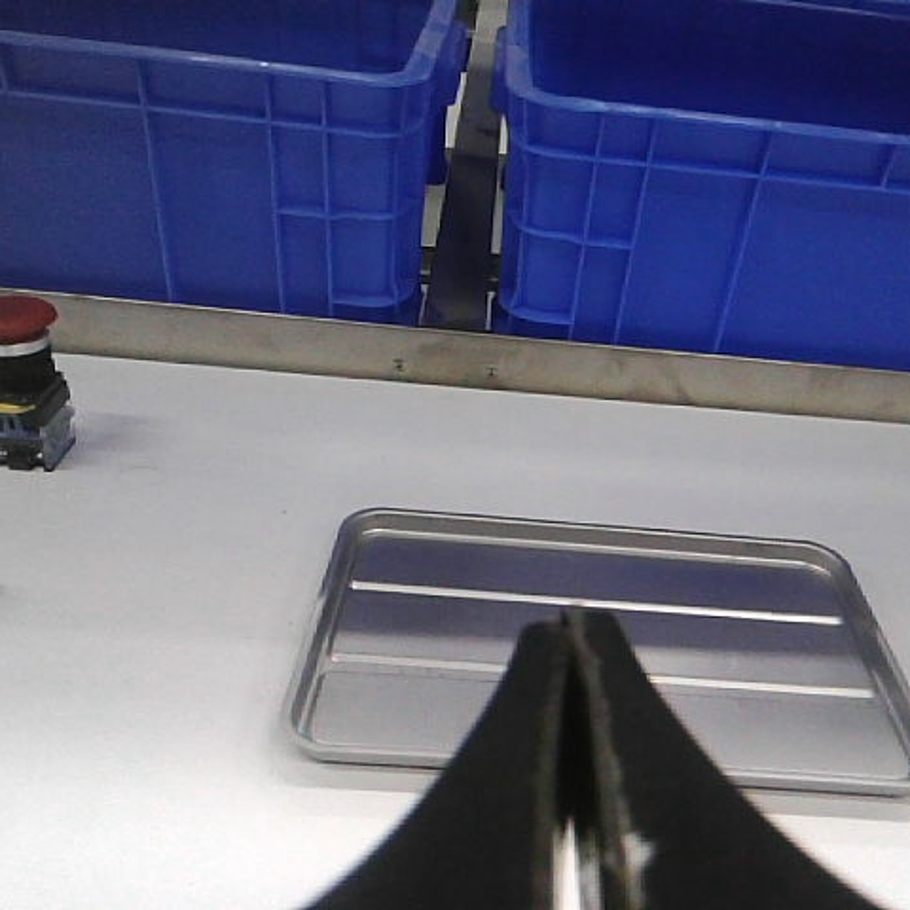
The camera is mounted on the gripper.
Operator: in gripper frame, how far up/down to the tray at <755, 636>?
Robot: 5.9 inches down.
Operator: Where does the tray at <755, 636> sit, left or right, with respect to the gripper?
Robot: Right.
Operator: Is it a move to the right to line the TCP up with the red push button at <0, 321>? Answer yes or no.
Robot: No.
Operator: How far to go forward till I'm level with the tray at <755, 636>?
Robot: 9.7 inches.
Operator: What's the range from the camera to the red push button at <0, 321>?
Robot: 16.6 inches.
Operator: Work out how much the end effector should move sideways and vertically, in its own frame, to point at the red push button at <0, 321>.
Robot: 10.0 inches to the left, then 1.2 inches down.
